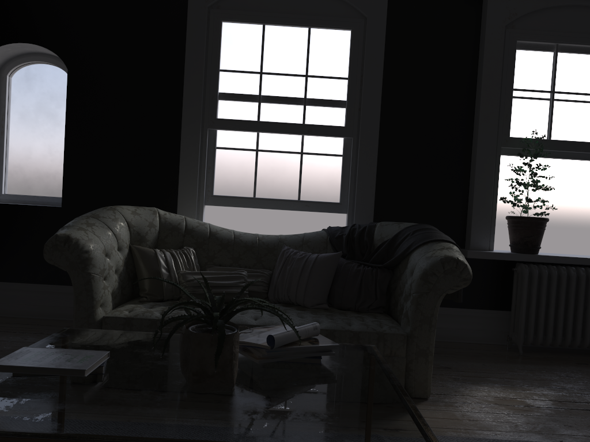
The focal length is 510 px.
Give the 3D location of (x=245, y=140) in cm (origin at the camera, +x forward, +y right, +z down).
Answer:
(487, -48, -86)

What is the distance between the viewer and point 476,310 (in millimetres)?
4989

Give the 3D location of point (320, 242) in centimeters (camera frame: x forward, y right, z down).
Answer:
(429, 21, 9)

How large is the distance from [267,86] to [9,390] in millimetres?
3785

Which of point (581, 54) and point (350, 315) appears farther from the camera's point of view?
point (581, 54)

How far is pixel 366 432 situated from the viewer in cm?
141

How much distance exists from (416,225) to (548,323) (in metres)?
1.77

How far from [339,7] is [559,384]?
12.2 ft

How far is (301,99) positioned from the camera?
4.81m

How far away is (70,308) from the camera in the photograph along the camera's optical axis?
490cm

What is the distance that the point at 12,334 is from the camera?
14.1ft

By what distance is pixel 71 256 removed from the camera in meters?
3.26

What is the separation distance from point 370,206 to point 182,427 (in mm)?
3659

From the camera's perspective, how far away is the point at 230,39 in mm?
4780

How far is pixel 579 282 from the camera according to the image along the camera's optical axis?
15.2 ft

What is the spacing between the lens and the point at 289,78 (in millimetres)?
4801

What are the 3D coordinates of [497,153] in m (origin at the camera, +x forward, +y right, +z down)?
(4.83, 1.92, -0.73)

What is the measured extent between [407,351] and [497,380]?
974 millimetres

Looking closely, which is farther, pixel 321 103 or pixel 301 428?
pixel 321 103

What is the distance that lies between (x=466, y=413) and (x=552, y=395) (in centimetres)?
86

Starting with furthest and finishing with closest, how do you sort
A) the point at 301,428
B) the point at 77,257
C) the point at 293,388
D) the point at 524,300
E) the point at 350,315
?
1. the point at 524,300
2. the point at 350,315
3. the point at 77,257
4. the point at 293,388
5. the point at 301,428

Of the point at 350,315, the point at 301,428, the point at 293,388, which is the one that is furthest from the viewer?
the point at 350,315

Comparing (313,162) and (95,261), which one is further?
(313,162)
